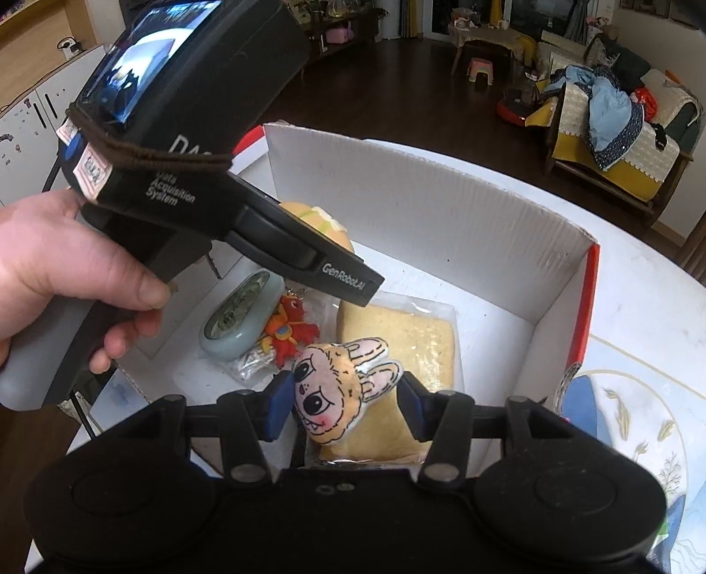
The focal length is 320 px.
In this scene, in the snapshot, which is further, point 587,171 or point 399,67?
point 399,67

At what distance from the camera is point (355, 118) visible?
1.756 meters

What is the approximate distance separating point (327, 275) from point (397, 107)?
214.5cm

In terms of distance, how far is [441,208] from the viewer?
0.214 meters

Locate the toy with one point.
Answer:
[317,220]

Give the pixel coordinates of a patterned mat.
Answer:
(640,441)

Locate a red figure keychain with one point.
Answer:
[287,331]

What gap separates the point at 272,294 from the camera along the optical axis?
0.703ft

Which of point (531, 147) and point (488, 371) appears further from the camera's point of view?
point (531, 147)

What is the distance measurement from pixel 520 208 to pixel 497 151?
1750mm

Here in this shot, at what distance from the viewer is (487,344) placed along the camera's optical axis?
226 millimetres

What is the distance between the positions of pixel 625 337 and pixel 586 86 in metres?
1.652

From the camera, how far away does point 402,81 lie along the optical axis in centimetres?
210.3

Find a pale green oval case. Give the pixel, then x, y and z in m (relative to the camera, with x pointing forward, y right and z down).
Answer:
(240, 318), at (0.203, -0.069, 0.008)

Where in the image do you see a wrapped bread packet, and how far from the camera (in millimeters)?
[410, 335], 187 millimeters

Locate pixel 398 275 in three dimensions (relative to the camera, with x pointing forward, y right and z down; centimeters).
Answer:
(26.0, 4.0, -2.4)

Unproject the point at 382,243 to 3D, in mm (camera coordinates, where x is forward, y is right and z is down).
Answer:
(267, 28, -51)

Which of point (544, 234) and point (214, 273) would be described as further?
point (214, 273)

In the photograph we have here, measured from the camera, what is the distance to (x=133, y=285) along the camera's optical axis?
0.089 m

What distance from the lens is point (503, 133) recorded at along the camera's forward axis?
5.517ft

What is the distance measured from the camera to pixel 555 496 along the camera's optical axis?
0.138 feet

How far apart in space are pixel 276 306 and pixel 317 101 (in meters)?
2.201
